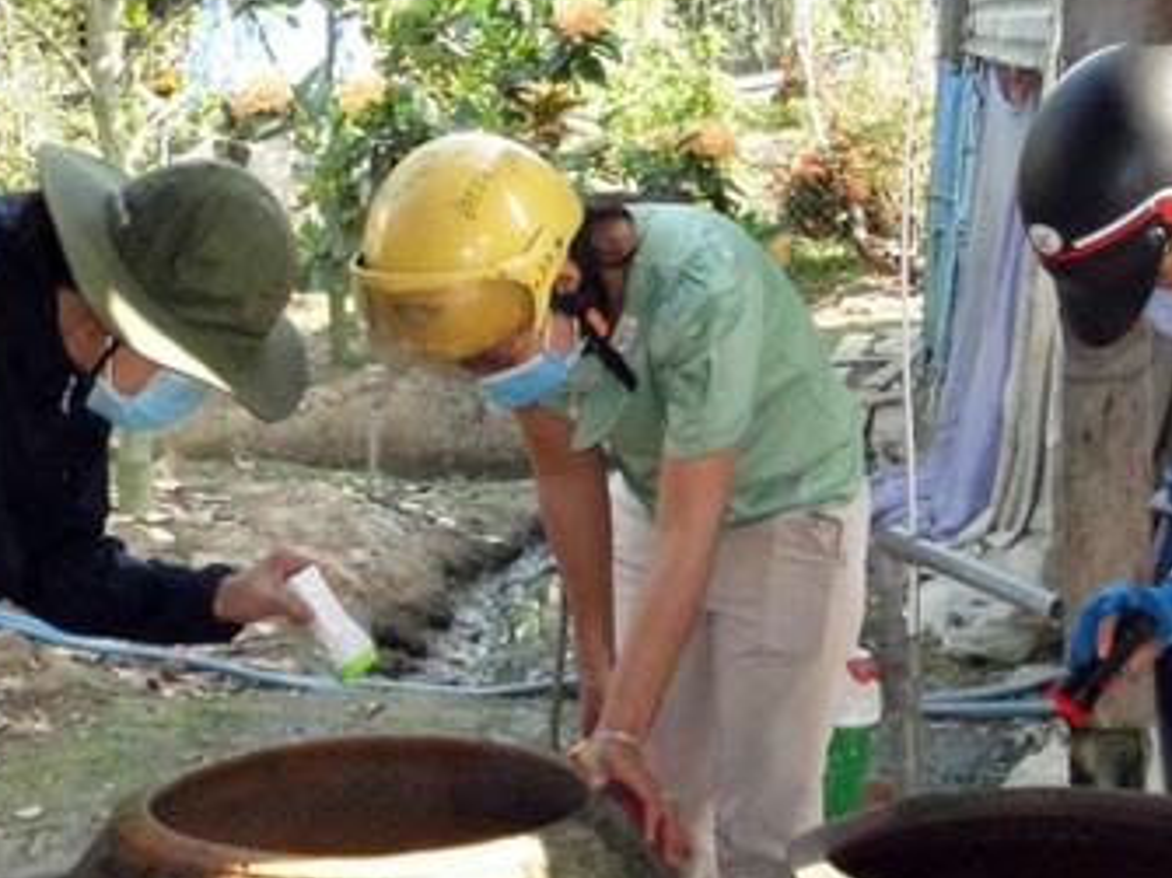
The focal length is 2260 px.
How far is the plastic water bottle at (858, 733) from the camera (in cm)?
486.3
